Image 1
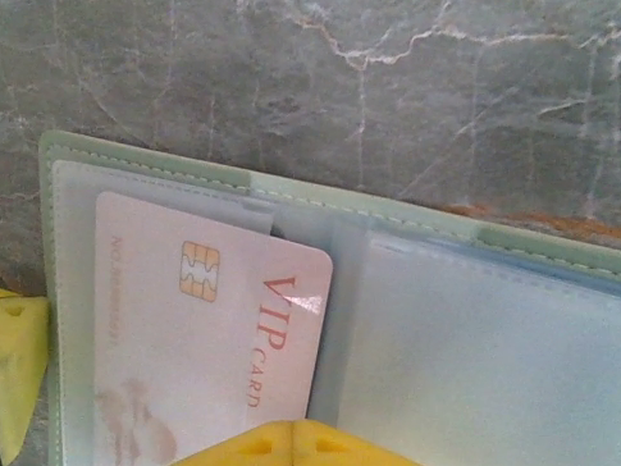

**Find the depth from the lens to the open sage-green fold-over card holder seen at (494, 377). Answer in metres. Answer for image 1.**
0.09m

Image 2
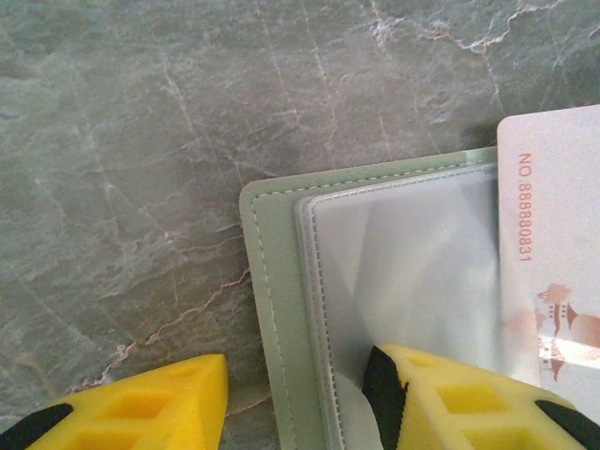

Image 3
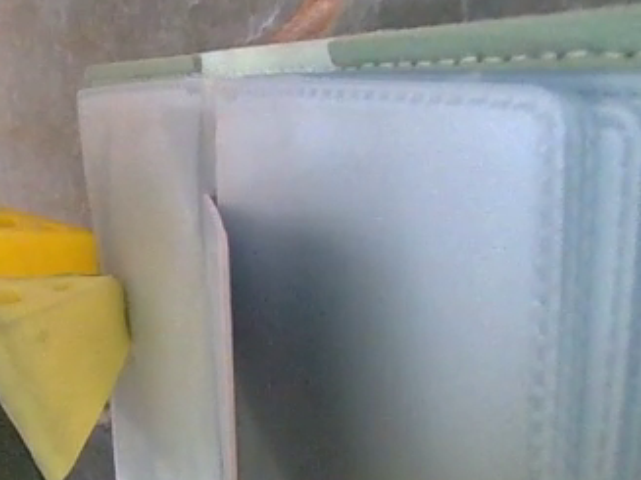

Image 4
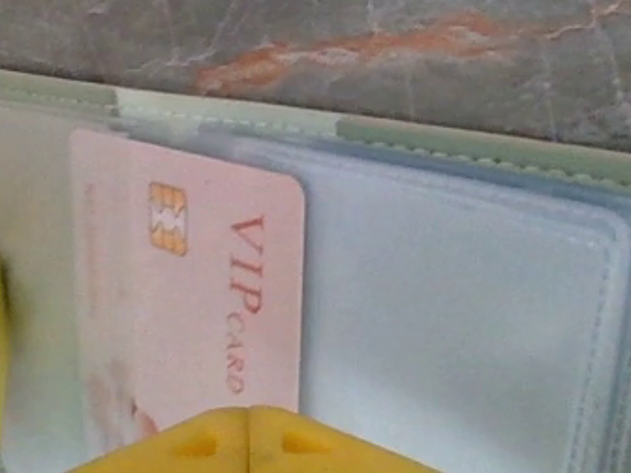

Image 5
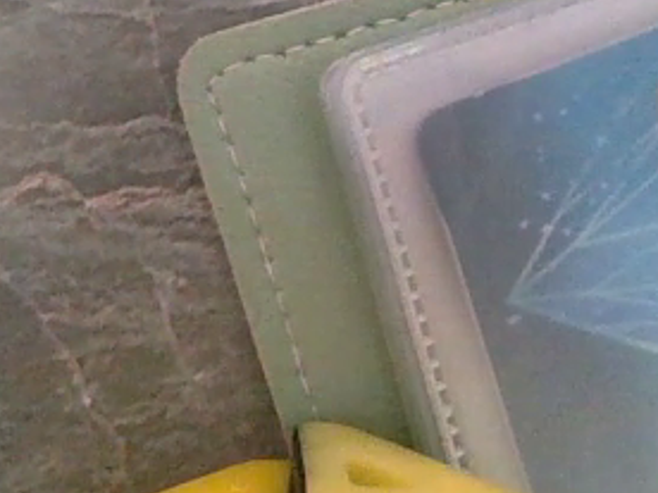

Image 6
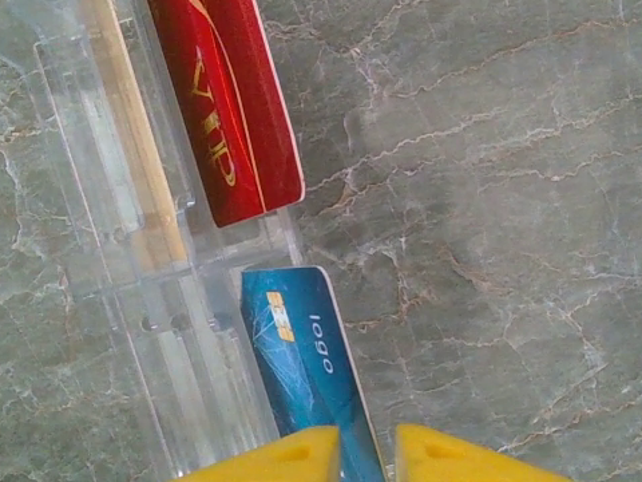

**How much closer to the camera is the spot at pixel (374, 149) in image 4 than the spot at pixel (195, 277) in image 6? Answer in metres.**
0.10m

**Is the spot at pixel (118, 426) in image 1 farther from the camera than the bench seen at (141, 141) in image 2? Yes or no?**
Yes

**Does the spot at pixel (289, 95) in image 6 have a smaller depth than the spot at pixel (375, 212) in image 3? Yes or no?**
No

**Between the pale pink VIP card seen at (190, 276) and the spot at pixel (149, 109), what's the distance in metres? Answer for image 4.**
0.03m

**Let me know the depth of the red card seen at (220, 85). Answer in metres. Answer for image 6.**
0.11m

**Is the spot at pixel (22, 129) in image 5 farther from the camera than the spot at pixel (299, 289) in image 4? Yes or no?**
No

